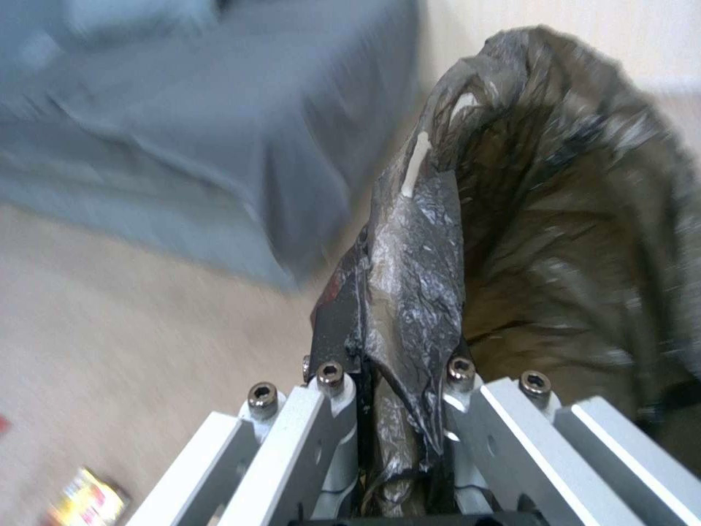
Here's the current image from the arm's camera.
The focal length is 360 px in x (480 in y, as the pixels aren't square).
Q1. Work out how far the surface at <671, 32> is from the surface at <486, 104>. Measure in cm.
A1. 109.8 centimeters

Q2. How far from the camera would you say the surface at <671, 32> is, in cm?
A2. 86.6 centimeters

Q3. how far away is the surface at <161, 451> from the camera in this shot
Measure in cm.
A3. 54.9 centimeters

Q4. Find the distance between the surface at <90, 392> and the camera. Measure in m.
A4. 0.646 meters

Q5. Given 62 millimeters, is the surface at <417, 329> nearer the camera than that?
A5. no

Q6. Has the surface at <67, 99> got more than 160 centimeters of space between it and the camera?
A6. no

